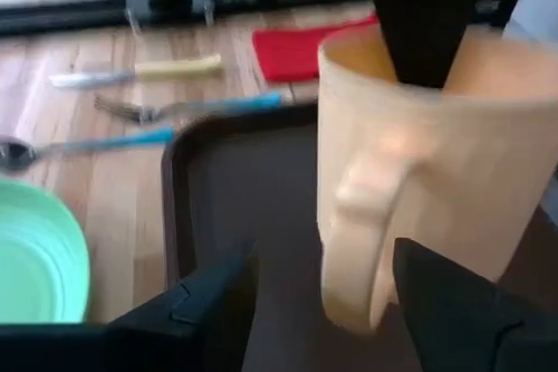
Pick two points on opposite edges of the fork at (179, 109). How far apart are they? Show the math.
Physical size ≈ 20.5 cm
Edges: (99, 110), (271, 108)
Size in the image = √((271 - 99)² + (110 - 108)²) = 172 px
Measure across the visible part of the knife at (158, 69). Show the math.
Physical size ≈ 21.5 cm
Edges: (53, 83), (221, 62)
Size in the image = √((221 - 53)² + (83 - 62)²) = 169 px
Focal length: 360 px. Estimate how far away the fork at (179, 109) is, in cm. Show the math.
Depth = focal length × physical size / size in the image = 360 × 20.5 / 172 = 42.9 cm
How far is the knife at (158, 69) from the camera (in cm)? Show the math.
Depth = focal length × physical size / size in the image = 360 × 21.5 / 169 = 45.8 cm
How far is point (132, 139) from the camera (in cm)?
39.1
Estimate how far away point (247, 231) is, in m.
0.320
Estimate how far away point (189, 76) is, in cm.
46.3
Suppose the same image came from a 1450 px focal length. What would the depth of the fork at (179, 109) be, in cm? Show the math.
Depth = focal length × physical size / size in the image = 1450 × 20.5 / 172 = 172.8 cm
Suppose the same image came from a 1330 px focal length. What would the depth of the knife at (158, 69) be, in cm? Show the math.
Depth = focal length × physical size / size in the image = 1330 × 21.5 / 169 = 169.2 cm
